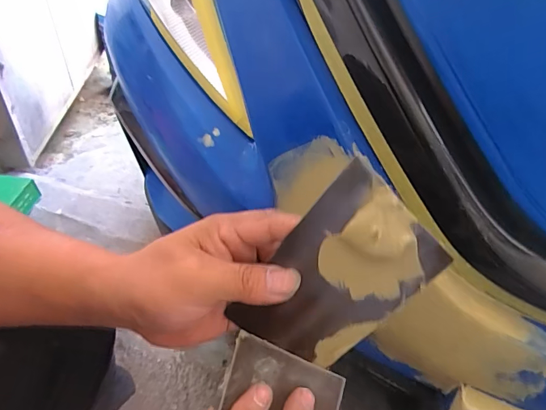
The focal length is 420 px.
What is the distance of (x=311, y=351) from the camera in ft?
0.872

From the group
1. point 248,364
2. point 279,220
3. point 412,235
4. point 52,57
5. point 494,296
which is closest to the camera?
point 412,235

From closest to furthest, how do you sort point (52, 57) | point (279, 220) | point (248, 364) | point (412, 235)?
point (412, 235), point (279, 220), point (248, 364), point (52, 57)

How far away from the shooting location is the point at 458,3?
0.288 metres

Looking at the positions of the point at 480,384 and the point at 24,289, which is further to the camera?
the point at 480,384

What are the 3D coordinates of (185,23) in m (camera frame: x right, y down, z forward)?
(-0.130, -0.268, 0.616)

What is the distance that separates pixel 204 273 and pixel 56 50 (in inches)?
65.41

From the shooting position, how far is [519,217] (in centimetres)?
29.8

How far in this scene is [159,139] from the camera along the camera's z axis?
50.8 centimetres

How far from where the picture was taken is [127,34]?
0.542m

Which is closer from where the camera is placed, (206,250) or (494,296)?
(206,250)

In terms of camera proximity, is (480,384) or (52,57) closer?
(480,384)

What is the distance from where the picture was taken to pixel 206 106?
1.449 ft

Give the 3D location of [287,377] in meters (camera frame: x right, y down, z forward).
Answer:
(0.009, 0.111, 0.269)

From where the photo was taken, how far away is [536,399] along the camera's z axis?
0.324m

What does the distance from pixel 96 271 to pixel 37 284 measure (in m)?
0.050

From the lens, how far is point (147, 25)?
50.7cm

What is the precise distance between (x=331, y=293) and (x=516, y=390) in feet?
0.650

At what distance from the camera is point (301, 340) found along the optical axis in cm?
26.5

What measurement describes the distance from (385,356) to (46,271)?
1.002 feet

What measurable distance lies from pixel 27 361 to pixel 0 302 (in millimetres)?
91

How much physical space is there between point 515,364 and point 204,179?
33.3 cm

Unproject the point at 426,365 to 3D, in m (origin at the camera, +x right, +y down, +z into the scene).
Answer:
(0.135, 0.142, 0.369)
